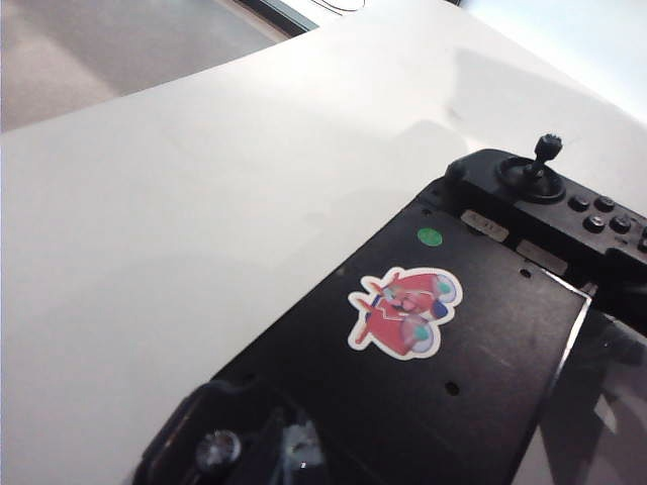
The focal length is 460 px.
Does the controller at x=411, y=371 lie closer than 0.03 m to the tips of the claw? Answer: Nope.
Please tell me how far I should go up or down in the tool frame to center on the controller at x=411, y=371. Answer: Down by 0.024 m.
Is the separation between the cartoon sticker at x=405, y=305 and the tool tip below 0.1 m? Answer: Yep.
